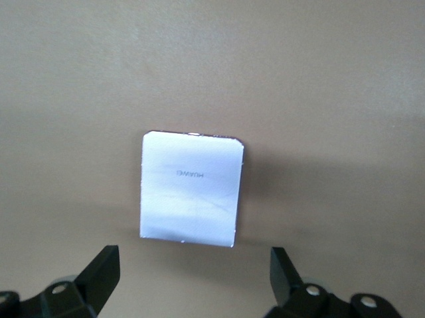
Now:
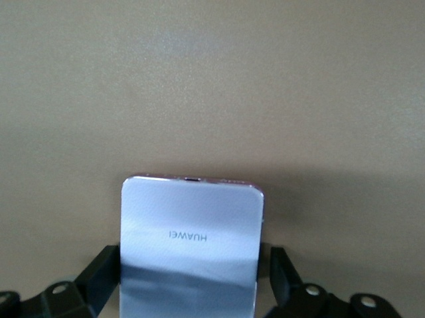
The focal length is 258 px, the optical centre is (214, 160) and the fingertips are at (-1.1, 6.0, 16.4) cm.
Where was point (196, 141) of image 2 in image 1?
[196, 107]
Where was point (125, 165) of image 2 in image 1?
[143, 124]
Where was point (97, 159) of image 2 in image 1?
[122, 120]
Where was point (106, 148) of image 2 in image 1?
[129, 111]
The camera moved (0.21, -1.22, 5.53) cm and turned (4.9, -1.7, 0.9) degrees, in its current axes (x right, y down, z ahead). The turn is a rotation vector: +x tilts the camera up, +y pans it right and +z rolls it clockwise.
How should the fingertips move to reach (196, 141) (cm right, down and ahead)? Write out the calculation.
Same point in image 1: (196, 107)
Lens distortion: small
Without the rotation = (196, 107) rotated by (-4.9, 1.7, -0.9) degrees = (203, 130)
Parallax in y = 130 - 141 = -11 px
Pixels from centre = 130 - 160 = -30 px
Depth = (focal length * move down - pixels from centre * move ahead) / parallax = (258 * (-1.22) - (-30) * 5.53) / (-11) = (-314.76 - (-165.9)) / (-11) = -148.86 / (-11) = 13.5 cm
Right of the camera = (x - centre x) * depth / focal length = (196 - 214) * 13.5 / 258 = -0.9 cm
Down from the camera = (y - centre y) * depth / focal length = (141 - 160) * 13.5 / 258 = -1.0 cm
Offset = (right, down, depth) - fingertips = (-0.9, -1.0, 13.5) - (-1.1, 6.0, 16.4) = (0.2, -7.0, -2.9) cm
Between the fingers? no
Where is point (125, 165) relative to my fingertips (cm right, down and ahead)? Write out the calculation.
Same point in image 1: (143, 124)
Lens distortion: small
Without the rotation = (143, 124) rotated by (-4.9, 1.7, -0.9) degrees = (151, 148)
Parallax in x = 151 - 125 = 26 px
Pixels from centre = 151 - 214 = -63 px
Depth = (focal length * move right - pixels from centre * move ahead) / parallax = (258 * 0.21 - (-63) * 5.53) / 26 = (54.18 - (-348.39)) / 26 = 402.57 / 26 = 15.5 cm
Right of the camera = (x - centre x) * depth / focal length = (125 - 214) * 15.5 / 258 = -5.3 cm
Down from the camera = (y - centre y) * depth / focal length = (165 - 160) * 15.5 / 258 = 0.3 cm
Offset = (right, down, depth) - fingertips = (-5.3, 0.3, 15.5) - (-1.1, 6.0, 16.4) = (-4.2, -5.7, -0.9) cm
Between the fingers? no
